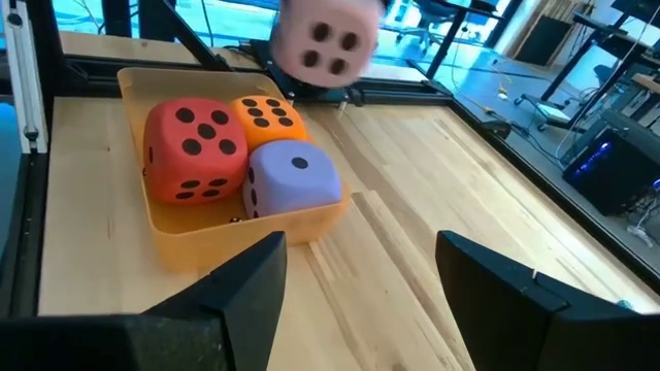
1. In a coordinate system for this image where y increases upward, would the orange die at (269, 117) get a higher y value than the purple die at (292, 177)?
[A] no [B] yes
[B] yes
2. Suppose a bug flipped the camera feed horizontally. Would the magenta die at (191, 149) then show up to the left or right of the purple die at (292, 177)?
[A] right [B] left
[A] right
3. To push the magenta die at (191, 149) away from the purple die at (292, 177), which side of the magenta die at (191, 149) does my hand go on, left or right, from the camera's view?
[A] right [B] left
[A] right
